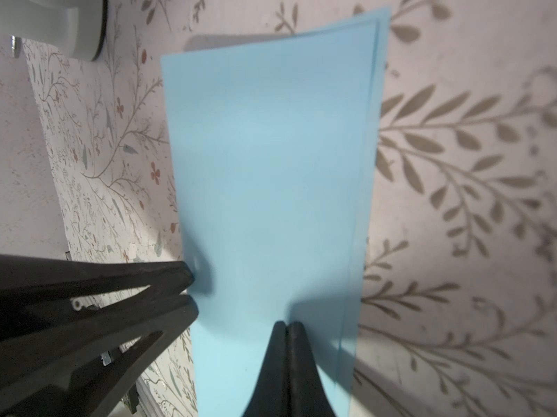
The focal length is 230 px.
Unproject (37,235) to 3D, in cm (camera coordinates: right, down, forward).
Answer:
(-52.9, 5.4, 54.5)

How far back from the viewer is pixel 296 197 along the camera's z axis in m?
0.081

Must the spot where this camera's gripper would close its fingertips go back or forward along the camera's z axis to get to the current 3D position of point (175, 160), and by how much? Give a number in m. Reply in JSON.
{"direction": "forward", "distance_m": 0.034}

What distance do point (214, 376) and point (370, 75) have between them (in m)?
0.172

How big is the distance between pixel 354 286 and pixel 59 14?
22.7cm

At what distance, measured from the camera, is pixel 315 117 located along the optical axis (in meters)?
0.071

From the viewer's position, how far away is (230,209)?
0.106 metres

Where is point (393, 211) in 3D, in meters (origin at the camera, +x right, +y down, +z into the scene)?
(0.032, 0.001, 0.062)

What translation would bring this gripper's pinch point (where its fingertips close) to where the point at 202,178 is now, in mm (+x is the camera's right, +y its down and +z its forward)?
(-41, -62, 20)

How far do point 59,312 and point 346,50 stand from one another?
0.517 feet

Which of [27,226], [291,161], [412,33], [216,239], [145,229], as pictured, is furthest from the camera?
[27,226]

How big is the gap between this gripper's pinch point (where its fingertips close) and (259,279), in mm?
24

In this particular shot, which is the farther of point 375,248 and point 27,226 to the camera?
point 27,226

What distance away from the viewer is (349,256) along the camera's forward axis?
2.90 inches

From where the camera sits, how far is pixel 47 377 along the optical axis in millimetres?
80

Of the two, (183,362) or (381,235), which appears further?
(183,362)

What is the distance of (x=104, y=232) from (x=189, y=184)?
0.773 feet

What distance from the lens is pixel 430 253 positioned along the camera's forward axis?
5.8cm

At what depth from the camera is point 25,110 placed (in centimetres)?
48.2

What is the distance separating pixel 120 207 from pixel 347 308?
0.750ft

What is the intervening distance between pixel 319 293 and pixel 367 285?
19mm

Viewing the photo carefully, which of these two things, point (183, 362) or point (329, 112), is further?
point (183, 362)

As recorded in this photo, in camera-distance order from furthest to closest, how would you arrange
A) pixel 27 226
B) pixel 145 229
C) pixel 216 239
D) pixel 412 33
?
pixel 27 226
pixel 145 229
pixel 216 239
pixel 412 33

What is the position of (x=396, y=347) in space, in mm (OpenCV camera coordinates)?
(36, 40, 70)

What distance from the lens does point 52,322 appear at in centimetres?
11.2

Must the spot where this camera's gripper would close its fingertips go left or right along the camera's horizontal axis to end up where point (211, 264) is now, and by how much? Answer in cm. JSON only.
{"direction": "left", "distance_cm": 3.9}

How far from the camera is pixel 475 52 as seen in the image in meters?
0.045
